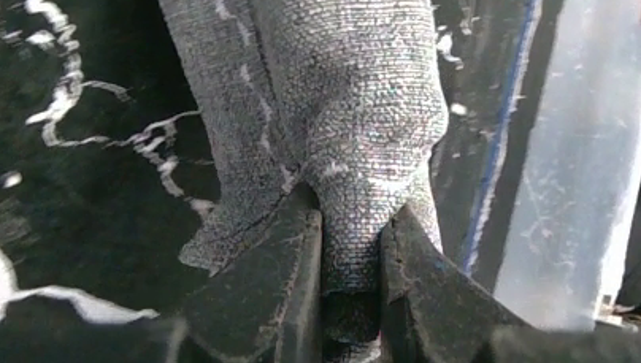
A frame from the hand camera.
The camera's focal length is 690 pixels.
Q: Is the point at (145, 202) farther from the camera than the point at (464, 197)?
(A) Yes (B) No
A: B
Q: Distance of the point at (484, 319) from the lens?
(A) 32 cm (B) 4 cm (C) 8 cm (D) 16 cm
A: C
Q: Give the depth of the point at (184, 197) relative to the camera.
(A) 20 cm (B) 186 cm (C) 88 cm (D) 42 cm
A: A
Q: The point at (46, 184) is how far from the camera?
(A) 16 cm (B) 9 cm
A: A
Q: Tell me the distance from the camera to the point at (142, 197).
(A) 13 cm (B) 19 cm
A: B
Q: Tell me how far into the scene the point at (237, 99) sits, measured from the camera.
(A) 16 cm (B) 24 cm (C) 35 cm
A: A
